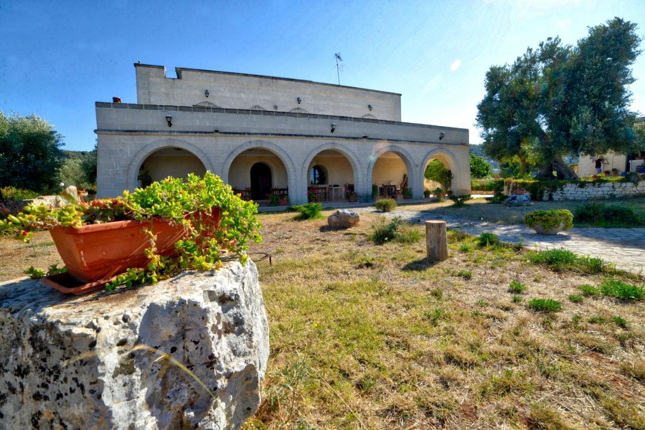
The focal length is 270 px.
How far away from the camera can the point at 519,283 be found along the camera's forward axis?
3588mm

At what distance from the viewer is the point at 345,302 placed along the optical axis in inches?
131

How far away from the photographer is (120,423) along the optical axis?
107cm

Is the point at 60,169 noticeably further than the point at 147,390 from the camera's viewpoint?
Yes

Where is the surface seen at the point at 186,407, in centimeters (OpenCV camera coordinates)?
(-65, 92, 130)

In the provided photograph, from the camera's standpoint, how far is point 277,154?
13383 mm

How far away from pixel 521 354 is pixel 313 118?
44.0 ft

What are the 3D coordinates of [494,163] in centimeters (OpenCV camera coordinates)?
(4959, -1481, 7825)

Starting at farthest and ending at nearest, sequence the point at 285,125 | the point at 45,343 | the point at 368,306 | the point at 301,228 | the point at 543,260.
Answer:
the point at 285,125, the point at 301,228, the point at 543,260, the point at 368,306, the point at 45,343

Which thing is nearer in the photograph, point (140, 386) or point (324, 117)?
point (140, 386)

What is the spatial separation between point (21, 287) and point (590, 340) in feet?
13.7

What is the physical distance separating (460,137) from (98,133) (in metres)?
19.1

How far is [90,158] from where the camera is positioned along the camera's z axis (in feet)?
66.2

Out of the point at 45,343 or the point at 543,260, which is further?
the point at 543,260

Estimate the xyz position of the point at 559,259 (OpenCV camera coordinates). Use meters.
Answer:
(3.73, 0.70, 4.27)

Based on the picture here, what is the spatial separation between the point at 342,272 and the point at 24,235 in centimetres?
368

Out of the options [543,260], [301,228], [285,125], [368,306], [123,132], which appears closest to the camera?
[368,306]

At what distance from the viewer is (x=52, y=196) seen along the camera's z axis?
960 cm

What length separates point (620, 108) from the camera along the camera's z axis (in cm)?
1293

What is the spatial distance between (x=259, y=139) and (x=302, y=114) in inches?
103

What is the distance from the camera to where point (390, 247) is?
5.75 metres

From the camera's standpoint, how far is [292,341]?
2.57 metres

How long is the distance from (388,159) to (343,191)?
14.4 ft
